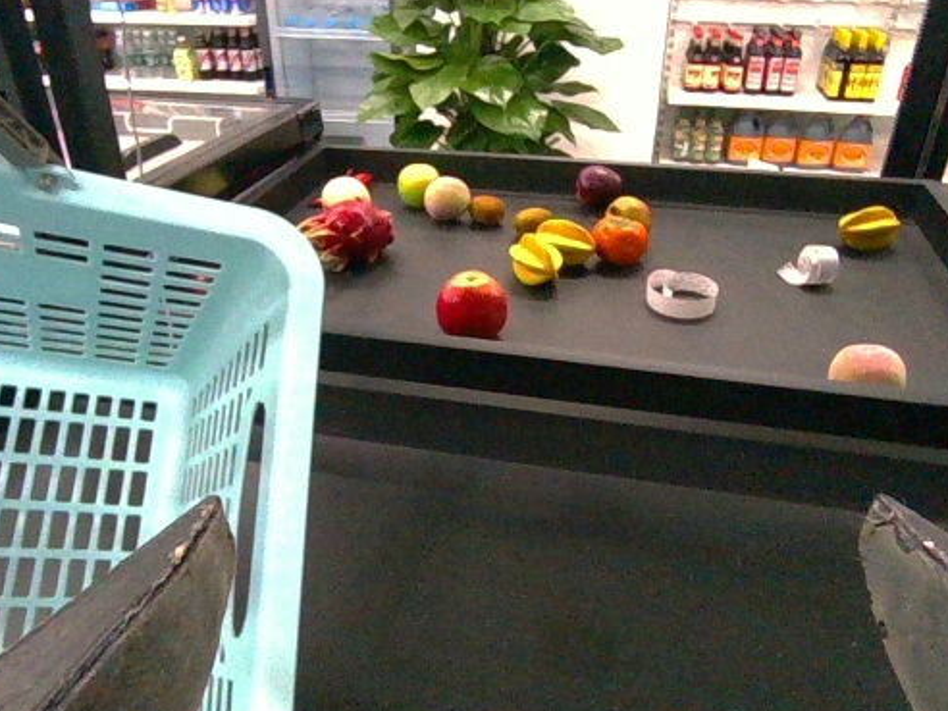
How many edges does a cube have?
12 edges

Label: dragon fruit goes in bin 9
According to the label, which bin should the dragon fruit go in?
Bin 9

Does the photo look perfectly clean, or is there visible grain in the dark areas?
There is visible grain in the dark areas.

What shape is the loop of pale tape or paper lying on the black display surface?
It is a round, open ring.

Is the basket located at (60, 449) left or right of the gripper, and by how much? (Unit: mm)
I'd say 253 millimetres to the left.

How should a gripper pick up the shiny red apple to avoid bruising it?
Gently, with light, even pressure

